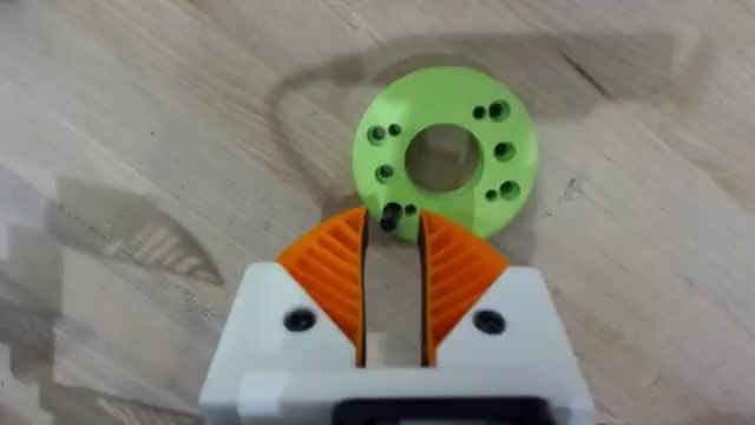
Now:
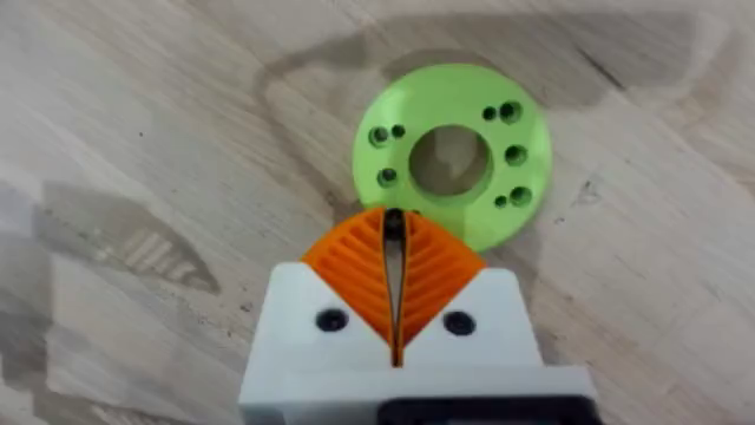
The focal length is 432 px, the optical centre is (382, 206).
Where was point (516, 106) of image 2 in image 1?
[504, 106]
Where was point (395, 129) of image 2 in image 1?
[392, 128]
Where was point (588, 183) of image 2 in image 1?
[573, 180]
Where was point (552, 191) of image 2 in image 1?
[540, 187]
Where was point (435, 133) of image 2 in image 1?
[429, 131]
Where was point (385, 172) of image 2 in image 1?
[382, 169]
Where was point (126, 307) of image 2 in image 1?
[133, 299]
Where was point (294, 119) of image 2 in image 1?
[297, 119]
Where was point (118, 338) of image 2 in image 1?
[124, 330]
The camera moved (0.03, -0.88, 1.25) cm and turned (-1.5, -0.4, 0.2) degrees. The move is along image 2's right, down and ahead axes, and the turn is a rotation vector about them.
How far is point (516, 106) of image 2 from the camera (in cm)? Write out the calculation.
In image 1: (504, 106)
Lens distortion: small
Without the rotation = (504, 106) rotated by (1.5, 0.4, -0.2) degrees = (508, 93)
Parallax in y = 93 - 106 = -13 px
Pixels from centre = 93 - 206 = -113 px
Depth = (focal length * move down - pixels from centre * move ahead) / parallax = (432 * (-0.88) - (-113) * 1.25) / (-13) = (-380.16 - (-141.25)) / (-13) = -238.91 / (-13) = 18.4 cm
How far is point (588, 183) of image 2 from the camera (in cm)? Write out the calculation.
In image 1: (573, 180)
Lens distortion: small
Without the rotation = (573, 180) rotated by (1.5, 0.4, -0.2) degrees = (577, 168)
Parallax in y = 168 - 183 = -15 px
Pixels from centre = 168 - 206 = -38 px
Depth = (focal length * move down - pixels from centre * move ahead) / parallax = (432 * (-0.88) - (-38) * 1.25) / (-15) = (-380.16 - (-47.5)) / (-15) = -332.66 / (-15) = 22.2 cm
